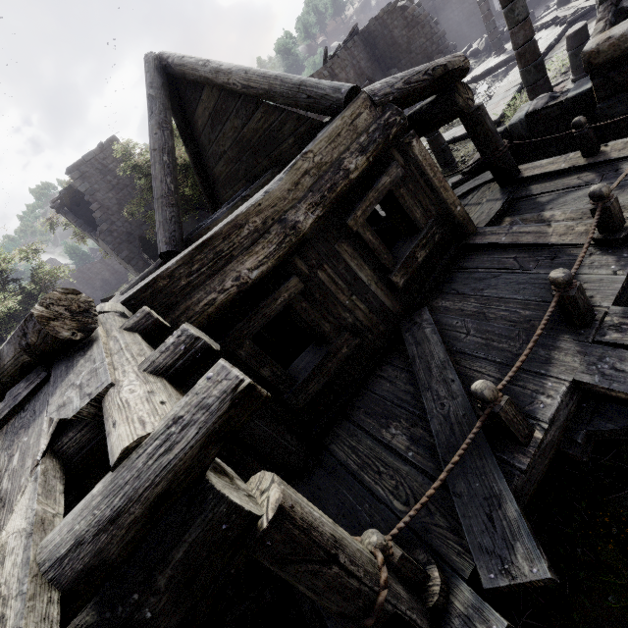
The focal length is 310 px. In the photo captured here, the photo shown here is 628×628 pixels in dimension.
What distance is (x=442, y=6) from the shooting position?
29.5 meters

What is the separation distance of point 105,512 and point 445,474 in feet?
8.02

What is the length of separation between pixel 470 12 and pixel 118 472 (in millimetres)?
41847

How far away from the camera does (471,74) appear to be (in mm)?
19641

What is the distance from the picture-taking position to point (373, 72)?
26844mm

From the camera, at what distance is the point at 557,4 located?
1666 cm

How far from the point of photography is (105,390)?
192cm

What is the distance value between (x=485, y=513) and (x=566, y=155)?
6537 millimetres

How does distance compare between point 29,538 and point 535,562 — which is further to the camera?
point 535,562

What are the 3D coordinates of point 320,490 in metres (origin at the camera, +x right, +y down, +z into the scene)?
(0.08, 2.18, 3.88)

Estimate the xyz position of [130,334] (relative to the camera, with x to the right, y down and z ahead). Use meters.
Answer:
(-1.63, 0.18, 2.79)

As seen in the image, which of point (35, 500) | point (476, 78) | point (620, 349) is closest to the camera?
point (35, 500)

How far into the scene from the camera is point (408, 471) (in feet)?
11.2

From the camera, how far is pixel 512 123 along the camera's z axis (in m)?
7.32

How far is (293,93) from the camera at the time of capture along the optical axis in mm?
4836

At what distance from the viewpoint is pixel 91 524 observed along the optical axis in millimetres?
1286

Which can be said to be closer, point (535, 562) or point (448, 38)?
point (535, 562)

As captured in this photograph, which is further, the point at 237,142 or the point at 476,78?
the point at 476,78

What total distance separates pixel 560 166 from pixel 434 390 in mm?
5115

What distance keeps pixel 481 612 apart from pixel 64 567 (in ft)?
9.00

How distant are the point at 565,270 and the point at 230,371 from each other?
3.45 metres

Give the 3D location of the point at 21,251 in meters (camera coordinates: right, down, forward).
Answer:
(-15.06, -3.20, 16.14)

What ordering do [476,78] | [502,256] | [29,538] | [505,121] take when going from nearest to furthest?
[29,538], [502,256], [505,121], [476,78]
